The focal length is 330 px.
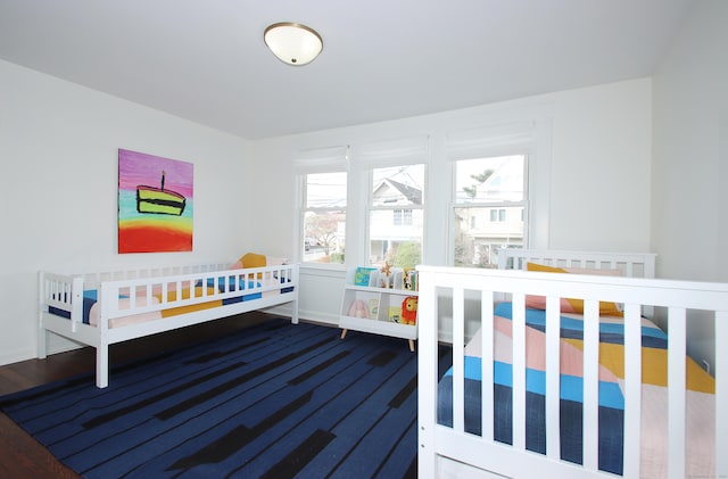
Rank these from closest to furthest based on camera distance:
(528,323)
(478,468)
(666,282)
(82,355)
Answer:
(666,282), (478,468), (528,323), (82,355)

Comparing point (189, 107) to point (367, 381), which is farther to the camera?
point (189, 107)

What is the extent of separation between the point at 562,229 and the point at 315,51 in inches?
91.2

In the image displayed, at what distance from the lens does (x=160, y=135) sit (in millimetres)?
3396

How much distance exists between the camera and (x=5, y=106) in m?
2.42

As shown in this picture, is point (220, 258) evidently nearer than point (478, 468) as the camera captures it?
No

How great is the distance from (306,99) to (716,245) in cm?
287

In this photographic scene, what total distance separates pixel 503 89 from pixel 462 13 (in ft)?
3.59

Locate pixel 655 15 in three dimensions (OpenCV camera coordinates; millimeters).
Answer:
(1574, -1209, 1803)

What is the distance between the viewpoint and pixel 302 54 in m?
2.01

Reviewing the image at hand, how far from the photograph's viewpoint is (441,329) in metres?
3.26

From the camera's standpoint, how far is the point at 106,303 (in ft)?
7.14

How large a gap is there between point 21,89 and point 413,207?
3.31 m

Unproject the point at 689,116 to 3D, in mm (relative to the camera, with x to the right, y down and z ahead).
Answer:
(1763, -664, 1808)

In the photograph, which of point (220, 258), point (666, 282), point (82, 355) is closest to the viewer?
point (666, 282)

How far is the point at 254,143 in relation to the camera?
14.4ft

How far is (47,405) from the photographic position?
1.90 meters

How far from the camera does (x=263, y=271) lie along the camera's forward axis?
133 inches

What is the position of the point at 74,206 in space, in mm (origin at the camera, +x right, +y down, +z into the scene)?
(-2429, -277, 2805)

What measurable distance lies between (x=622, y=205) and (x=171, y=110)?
4.12 meters

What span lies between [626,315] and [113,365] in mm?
3090

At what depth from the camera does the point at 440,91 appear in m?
2.79

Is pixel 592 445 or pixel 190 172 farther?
pixel 190 172
